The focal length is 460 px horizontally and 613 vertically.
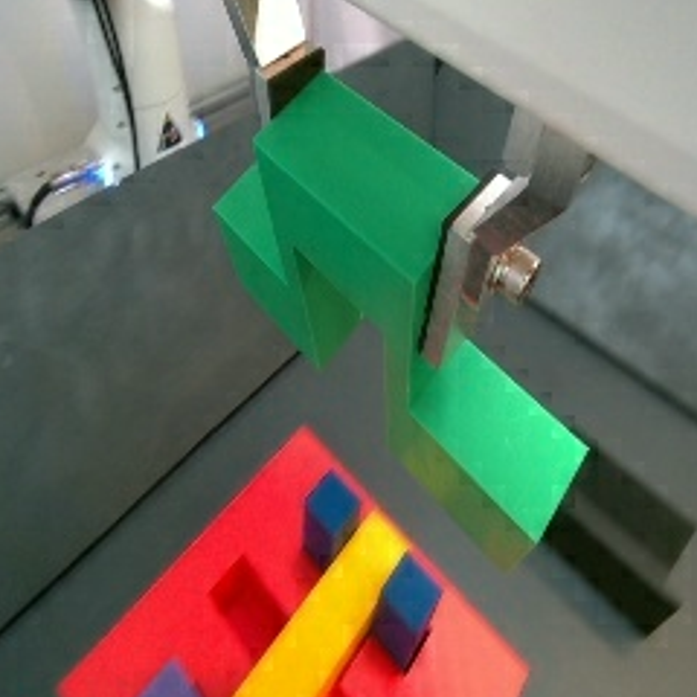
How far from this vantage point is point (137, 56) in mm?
514

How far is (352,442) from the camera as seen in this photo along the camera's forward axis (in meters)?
0.483

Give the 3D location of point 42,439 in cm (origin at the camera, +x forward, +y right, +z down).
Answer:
(37.8, -26.2, 5.9)

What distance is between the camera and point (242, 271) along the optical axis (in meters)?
0.229

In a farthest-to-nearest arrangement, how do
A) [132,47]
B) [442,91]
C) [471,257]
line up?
[442,91] > [132,47] > [471,257]

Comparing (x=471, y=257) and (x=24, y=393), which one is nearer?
(x=471, y=257)

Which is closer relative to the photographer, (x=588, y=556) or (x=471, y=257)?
(x=471, y=257)

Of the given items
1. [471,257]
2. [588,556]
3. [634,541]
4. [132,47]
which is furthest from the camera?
[132,47]

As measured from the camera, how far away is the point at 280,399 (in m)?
0.507

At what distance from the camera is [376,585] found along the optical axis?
32.0 cm

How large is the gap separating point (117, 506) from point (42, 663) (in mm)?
104

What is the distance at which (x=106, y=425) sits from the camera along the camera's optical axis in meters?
0.408

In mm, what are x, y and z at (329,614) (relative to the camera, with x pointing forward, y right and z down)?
(307, -13, 135)

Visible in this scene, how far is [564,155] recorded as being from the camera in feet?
0.287

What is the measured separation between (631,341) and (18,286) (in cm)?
65.3

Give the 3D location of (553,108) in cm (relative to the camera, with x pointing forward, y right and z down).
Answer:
(6.7, 3.0, -2.6)

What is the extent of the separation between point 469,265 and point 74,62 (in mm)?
887

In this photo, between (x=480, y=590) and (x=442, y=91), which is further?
(x=442, y=91)

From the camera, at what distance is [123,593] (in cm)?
38.3

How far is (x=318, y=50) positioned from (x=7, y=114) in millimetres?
811

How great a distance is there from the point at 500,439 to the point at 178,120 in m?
0.557

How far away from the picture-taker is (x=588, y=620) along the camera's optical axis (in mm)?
401

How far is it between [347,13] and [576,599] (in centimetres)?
86.5
